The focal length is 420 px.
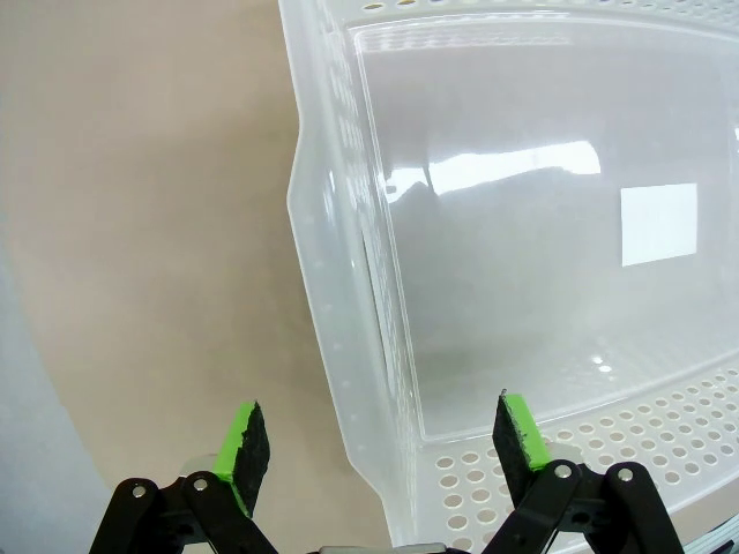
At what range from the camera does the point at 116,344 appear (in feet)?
0.58

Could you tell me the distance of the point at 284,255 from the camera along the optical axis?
0.17m

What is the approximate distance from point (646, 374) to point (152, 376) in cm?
25.1

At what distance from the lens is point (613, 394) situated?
0.19 metres

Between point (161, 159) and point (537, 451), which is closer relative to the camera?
point (537, 451)

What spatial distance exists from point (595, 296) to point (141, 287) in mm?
204

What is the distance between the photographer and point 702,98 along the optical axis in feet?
0.46

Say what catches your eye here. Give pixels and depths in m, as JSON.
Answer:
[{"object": "basket", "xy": [348, 290], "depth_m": 0.093}]

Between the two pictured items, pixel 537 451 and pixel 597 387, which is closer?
pixel 537 451

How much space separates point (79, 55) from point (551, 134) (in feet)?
0.68

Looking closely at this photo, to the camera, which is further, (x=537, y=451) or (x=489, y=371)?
(x=489, y=371)

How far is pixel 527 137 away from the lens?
15.0 centimetres

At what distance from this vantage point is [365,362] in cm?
9.8

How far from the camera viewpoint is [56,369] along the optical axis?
0.18 m

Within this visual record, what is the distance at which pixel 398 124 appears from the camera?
14.9 cm

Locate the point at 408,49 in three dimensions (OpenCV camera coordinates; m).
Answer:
(0.015, -0.088, 0.140)

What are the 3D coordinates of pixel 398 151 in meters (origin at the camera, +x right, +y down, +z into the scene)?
(0.011, -0.049, 0.152)

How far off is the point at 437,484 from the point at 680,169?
182 mm
